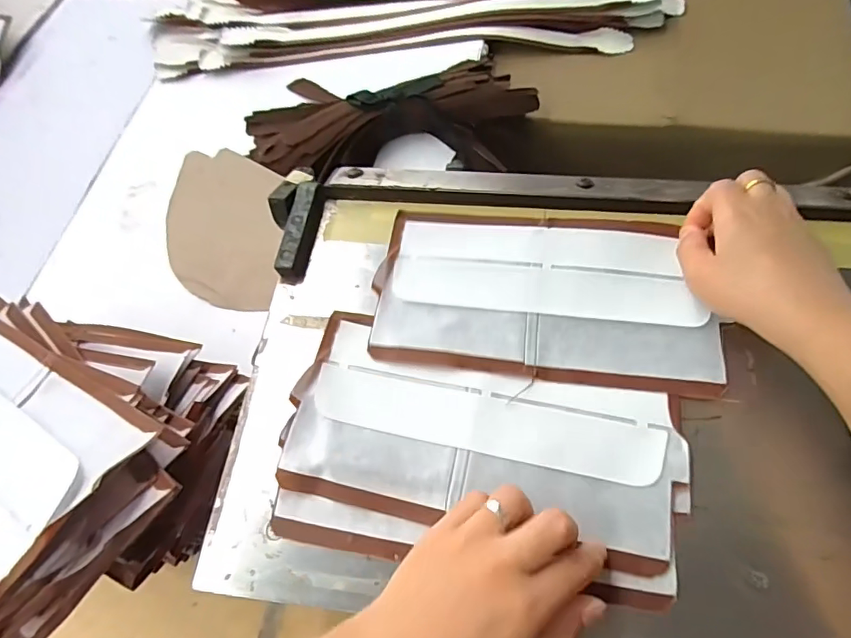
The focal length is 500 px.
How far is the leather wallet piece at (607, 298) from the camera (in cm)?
34.5
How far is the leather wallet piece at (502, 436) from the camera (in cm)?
30.6
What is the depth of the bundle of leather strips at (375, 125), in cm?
58.4
